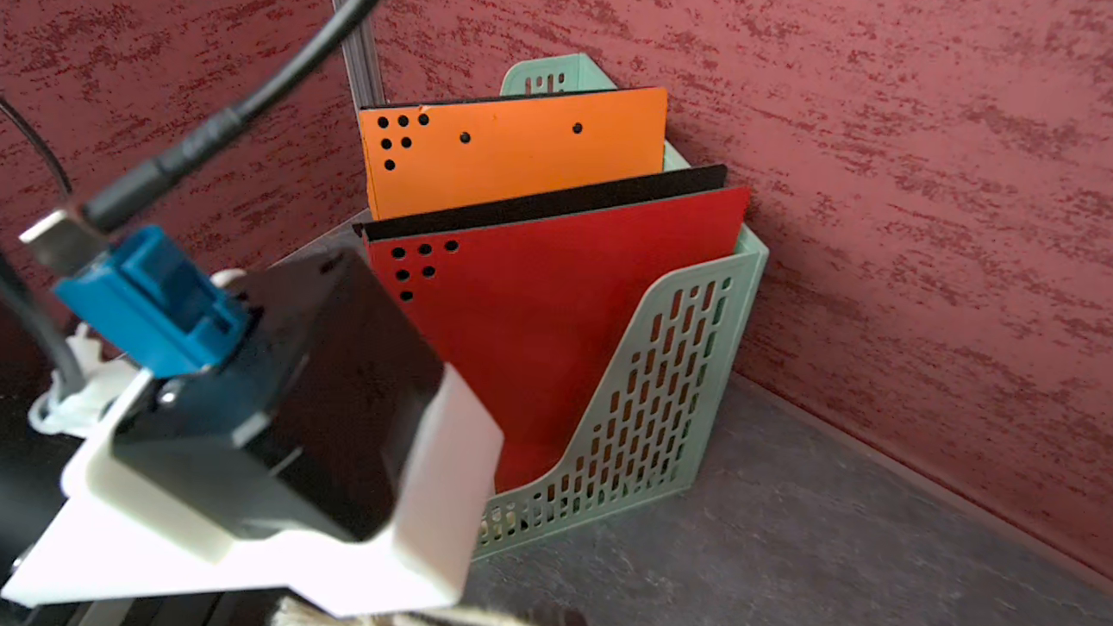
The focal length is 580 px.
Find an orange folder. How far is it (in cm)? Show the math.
Pixel: (511, 149)
Opposite edges: (366, 165), (664, 135)
Span in pixels = sqrt((664 - 366)^2 + (165 - 135)^2) = 300 px
Actual span ≈ 23.3 cm
Distance from the camera = focal length * actual span / span in pixels = 580 * 23.3 / 300 = 45.0 cm
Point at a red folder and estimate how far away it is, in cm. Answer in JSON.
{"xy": [554, 328], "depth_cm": 38.6}
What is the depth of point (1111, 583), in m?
0.504
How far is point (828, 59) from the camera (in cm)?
45.4
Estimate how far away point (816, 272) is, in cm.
55.6
